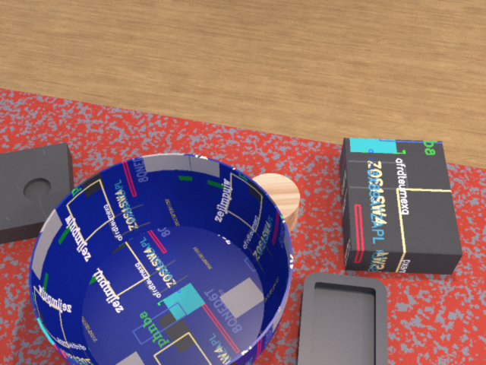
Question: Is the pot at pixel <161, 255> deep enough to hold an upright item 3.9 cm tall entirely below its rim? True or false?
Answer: true

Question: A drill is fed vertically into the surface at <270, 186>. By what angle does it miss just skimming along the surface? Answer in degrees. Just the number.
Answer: 90

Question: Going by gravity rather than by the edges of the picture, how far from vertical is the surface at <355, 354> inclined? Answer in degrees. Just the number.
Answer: 90

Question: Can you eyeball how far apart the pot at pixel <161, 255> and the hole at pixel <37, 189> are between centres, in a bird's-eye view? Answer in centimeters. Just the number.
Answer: 15.6

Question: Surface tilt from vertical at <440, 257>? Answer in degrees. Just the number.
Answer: 2

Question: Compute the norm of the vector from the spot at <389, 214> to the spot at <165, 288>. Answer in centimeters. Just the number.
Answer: 18.6

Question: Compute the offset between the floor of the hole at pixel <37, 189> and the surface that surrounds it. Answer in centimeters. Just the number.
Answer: 0.5

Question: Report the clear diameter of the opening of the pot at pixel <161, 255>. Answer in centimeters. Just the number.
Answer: 17.1

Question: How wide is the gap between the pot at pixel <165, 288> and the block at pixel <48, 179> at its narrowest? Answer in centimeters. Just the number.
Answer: 3.2

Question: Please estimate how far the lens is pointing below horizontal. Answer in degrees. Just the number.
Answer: 54

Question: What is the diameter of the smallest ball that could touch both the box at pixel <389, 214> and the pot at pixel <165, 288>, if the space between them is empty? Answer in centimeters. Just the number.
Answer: 5.5

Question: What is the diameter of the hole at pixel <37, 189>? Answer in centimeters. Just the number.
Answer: 2.3

